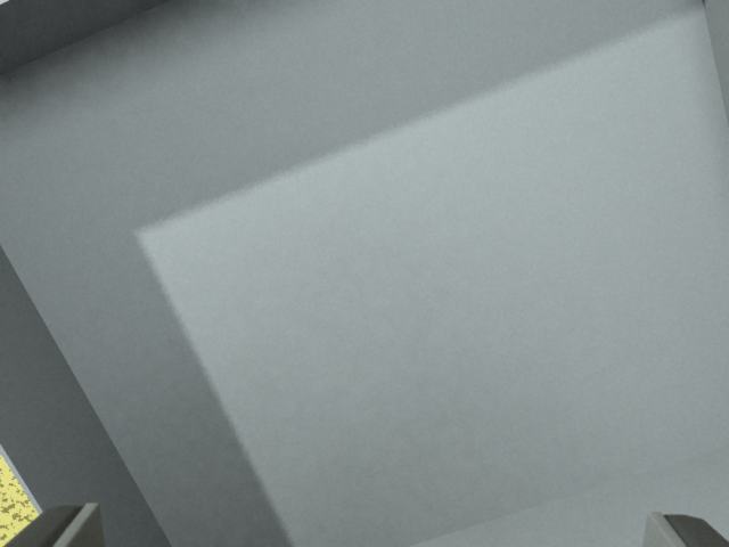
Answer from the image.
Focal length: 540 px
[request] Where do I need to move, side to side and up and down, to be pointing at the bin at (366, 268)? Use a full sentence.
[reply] Getting the TCP in line with the bin at (366, 268) takes 0.003 m to the left and 0.000 m up.
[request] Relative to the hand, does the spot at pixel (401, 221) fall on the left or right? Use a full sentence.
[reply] Measured against the claw, the spot at pixel (401, 221) lies right.
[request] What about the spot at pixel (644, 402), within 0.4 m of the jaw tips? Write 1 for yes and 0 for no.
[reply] 1
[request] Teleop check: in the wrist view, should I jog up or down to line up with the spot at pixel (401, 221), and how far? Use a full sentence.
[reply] Measured in the wrist cam image, the spot at pixel (401, 221)'s vertical distance from the end effector's aim line is 0.021 m up.
